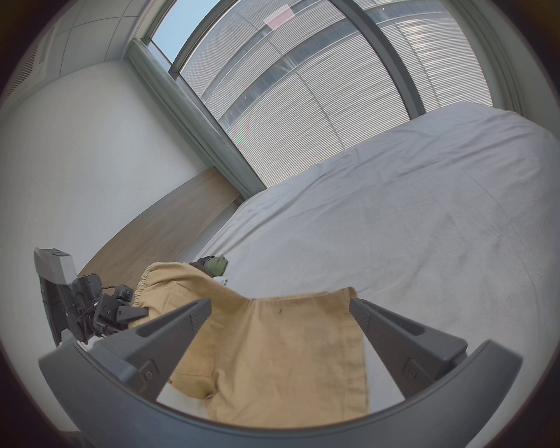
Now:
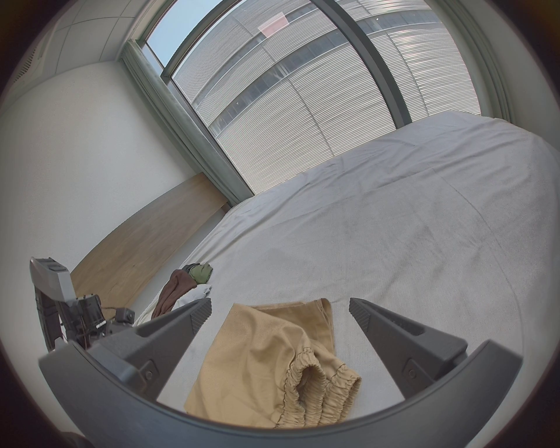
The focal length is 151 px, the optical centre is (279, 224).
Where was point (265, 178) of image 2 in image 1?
[276, 171]
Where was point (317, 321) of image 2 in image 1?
[344, 310]
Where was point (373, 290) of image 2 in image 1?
[400, 278]
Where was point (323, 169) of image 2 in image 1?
[337, 160]
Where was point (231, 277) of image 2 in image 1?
[248, 269]
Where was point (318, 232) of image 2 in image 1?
[338, 222]
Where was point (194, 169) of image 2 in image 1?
[206, 163]
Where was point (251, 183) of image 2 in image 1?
[263, 176]
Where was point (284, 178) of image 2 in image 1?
[296, 170]
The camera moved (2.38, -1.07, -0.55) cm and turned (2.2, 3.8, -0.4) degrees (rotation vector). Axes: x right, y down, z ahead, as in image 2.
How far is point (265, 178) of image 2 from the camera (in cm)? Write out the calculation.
Match in image 1: (276, 171)
Lens distortion: small
Corrected for the turn = (276, 171) rotated by (-2.2, -3.8, 0.4) degrees = (266, 177)
Disparity in x = 266 - 265 = 1 px, too small to triangulate
Estimated depth: about 134.2 cm
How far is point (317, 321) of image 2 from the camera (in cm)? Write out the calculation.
Match in image 1: (344, 310)
Lens distortion: too large to triangulate
Estimated depth: about 18.9 cm
